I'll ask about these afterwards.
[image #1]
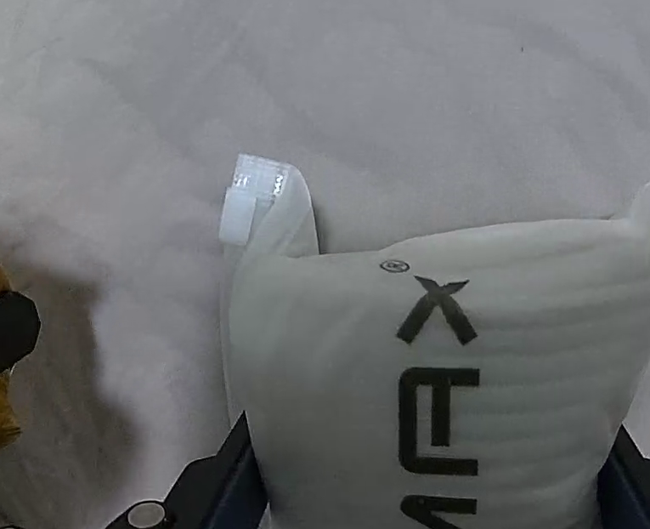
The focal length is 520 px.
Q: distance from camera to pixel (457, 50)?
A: Maybe 12.0 cm.
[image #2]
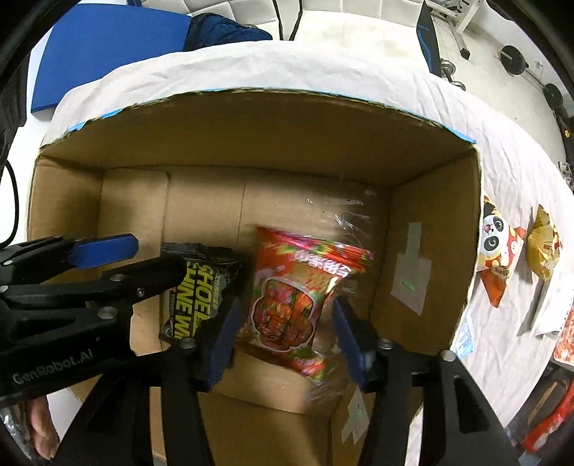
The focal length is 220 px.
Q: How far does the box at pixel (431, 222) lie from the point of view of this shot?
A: About 9.4 cm from the camera.
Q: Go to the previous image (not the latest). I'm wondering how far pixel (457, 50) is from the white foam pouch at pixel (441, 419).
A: Approximately 8.9 cm.
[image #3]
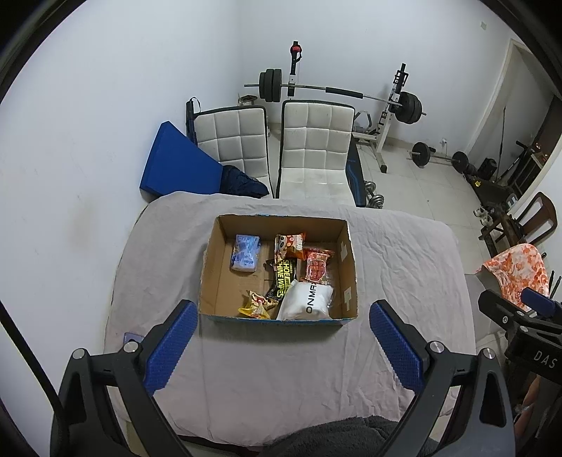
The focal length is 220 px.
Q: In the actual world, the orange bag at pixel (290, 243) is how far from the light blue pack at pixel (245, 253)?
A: ~11.4 cm
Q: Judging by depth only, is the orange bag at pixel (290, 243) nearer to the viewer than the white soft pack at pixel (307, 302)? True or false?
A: False.
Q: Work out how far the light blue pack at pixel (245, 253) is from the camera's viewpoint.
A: 52.8 cm.
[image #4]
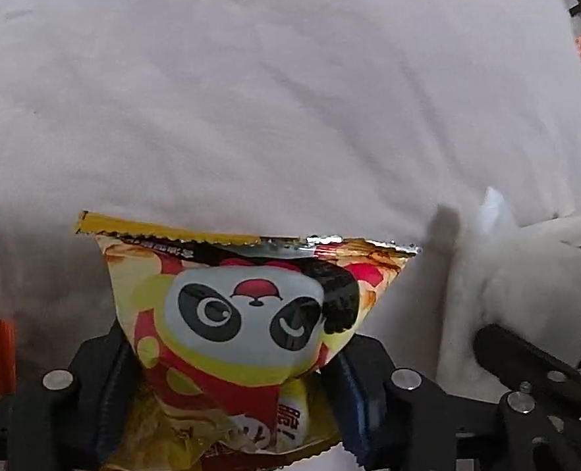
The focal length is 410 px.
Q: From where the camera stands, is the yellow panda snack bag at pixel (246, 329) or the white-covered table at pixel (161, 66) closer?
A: The yellow panda snack bag is closer.
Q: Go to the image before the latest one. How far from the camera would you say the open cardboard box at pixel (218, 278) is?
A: The depth is 51.7 cm.
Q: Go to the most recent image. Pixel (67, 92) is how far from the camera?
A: Estimated at 12.4 cm.
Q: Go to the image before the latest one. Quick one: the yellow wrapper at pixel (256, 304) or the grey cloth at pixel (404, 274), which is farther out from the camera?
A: The grey cloth, I'd say.
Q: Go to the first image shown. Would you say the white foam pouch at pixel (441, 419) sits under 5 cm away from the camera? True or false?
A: False.
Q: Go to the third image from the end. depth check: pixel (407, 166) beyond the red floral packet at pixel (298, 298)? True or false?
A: False.
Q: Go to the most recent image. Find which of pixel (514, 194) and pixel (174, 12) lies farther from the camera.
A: Looks like pixel (514, 194).
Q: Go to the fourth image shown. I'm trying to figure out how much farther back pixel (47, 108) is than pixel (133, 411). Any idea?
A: Estimated 4.1 cm.
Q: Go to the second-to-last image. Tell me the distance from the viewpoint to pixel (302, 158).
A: 116.4 cm, roughly.
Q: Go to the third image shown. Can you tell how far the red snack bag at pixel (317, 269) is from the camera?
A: It's about 51.9 cm away.
